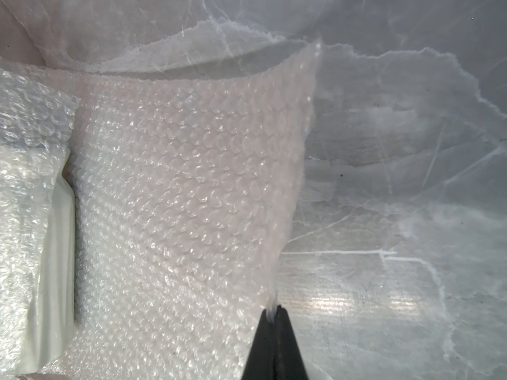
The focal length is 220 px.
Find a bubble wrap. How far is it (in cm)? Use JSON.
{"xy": [16, 115], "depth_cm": 17.8}
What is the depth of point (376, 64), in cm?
12.5
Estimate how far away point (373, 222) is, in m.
0.136
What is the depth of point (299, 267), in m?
0.155
